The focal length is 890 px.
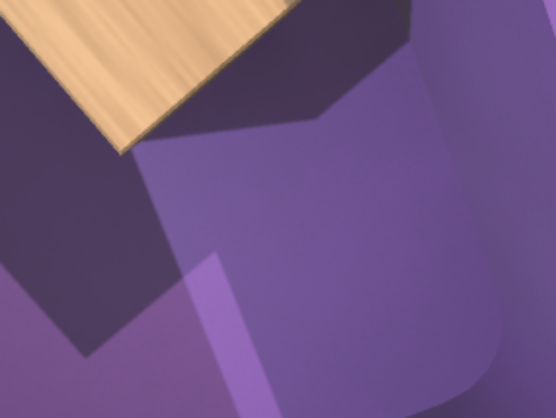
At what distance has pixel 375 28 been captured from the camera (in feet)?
0.48

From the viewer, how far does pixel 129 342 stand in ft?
0.49

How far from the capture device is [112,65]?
112 millimetres

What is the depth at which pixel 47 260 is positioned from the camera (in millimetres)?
146

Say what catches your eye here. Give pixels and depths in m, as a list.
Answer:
- bin [16, 307]: 0.147 m

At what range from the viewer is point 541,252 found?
11.9 cm

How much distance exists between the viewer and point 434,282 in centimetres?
15.1

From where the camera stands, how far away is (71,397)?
149 mm

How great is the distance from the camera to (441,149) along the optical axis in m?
0.15
